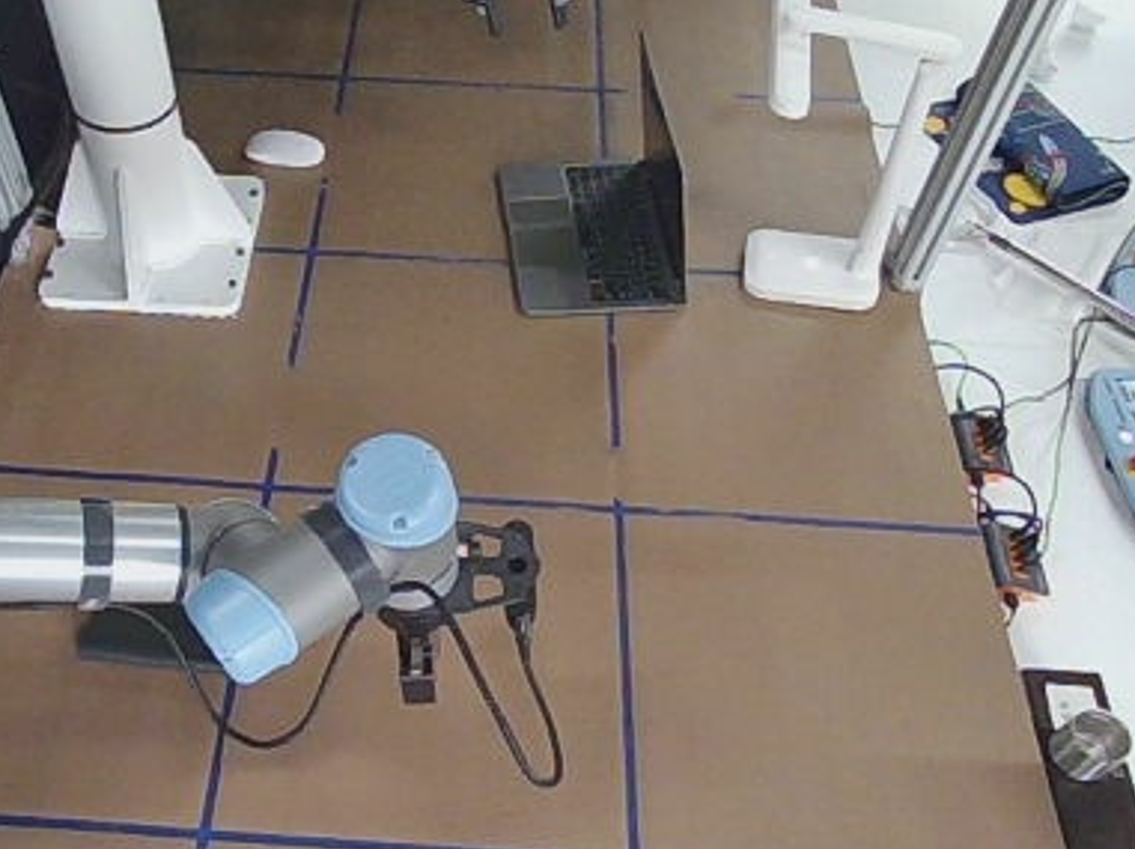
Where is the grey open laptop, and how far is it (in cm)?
(612, 233), 149.5 cm
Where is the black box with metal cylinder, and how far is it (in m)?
(1085, 743), 1.083 m
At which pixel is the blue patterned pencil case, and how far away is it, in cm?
(1047, 165), 170.9 cm
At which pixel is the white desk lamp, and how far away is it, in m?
(790, 269), 1.434 m
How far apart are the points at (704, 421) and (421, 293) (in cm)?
40.0
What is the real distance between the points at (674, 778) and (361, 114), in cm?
109.7
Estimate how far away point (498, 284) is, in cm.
144.0
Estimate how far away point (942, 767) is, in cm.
106.0
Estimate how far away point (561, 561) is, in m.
1.194
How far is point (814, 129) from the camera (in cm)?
163.4
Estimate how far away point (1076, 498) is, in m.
1.376
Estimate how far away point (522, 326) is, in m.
1.400
